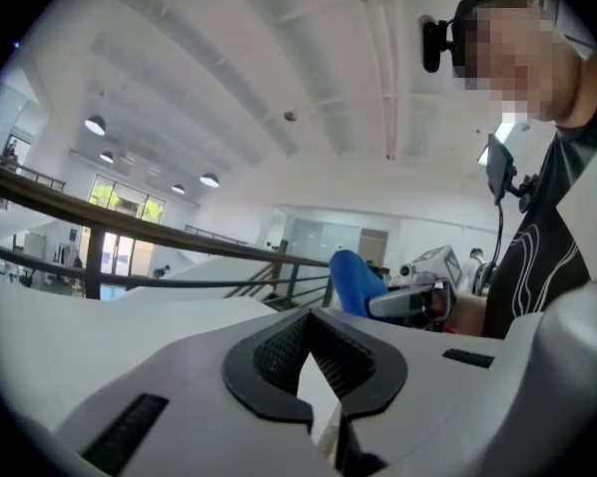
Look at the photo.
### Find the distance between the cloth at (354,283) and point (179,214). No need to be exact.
27 ft

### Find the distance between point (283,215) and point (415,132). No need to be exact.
16 ft

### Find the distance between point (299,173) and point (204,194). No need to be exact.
16 ft

